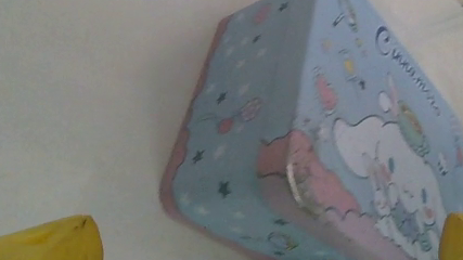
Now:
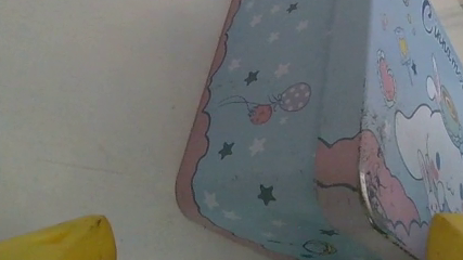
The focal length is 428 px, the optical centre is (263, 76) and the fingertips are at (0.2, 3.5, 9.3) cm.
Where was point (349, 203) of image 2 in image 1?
[280, 189]
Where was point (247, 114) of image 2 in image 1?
[215, 126]
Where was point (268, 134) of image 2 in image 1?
[228, 141]
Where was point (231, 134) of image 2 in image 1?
[203, 144]
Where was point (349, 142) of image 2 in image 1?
[282, 140]
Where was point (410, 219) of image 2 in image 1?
[347, 208]
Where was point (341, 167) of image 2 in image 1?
[274, 160]
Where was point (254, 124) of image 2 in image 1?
[219, 134]
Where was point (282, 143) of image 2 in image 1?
[237, 147]
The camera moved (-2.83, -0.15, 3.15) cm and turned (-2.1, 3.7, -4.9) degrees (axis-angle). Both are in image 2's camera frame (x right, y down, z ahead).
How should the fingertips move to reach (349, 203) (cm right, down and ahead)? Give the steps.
In image 1: (280, 189)
Lens distortion: small
Corrected for the turn = (280, 189) rotated by (2.1, -3.7, 4.9) degrees = (243, 172)
Parallax in x = 243 - 349 = -106 px
Pixels from centre = 243 - 263 = -20 px
Depth = (focal length * move right - pixels from centre * move ahead) / parallax = (428 * (-2.83) - (-20) * 3.15) / (-106) = (-1211.24 - (-63)) / (-106) = -1148.24 / (-106) = 10.8 cm
Right of the camera = (x - centre x) * depth / focal length = (349 - 263) * 10.8 / 428 = 2.2 cm
Down from the camera = (y - centre y) * depth / focal length = (203 - 76) * 10.8 / 428 = 3.2 cm
From the fingertips = (right, down, depth) - fingertips = (2.2, 3.2, 10.8) - (0.2, 3.5, 9.3) = (2.0, -0.3, 1.5) cm
Is that point where the fingertips would close? maybe
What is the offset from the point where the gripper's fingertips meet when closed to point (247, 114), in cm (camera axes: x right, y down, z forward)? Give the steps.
In image 1: (215, 126)
Lens distortion: small
Corrected for the turn = (215, 126) rotated by (2.1, -3.7, 4.9) degrees = (184, 105)
Parallax in x = 184 - 247 = -63 px
Pixels from centre = 184 - 263 = -79 px
Depth = (focal length * move right - pixels from centre * move ahead) / parallax = (428 * (-2.83) - (-79) * 3.15) / (-63) = (-1211.24 - (-248.85)) / (-63) = -962.39 / (-63) = 15.3 cm
Right of the camera = (x - centre x) * depth / focal length = (247 - 263) * 15.3 / 428 = -0.6 cm
Down from the camera = (y - centre y) * depth / focal length = (114 - 76) * 15.3 / 428 = 1.4 cm
From the fingertips = (right, down, depth) - fingertips = (-0.6, 1.4, 15.3) - (0.2, 3.5, 9.3) = (-0.8, -2.1, 6.0) cm
Is that point where the fingertips would close? no
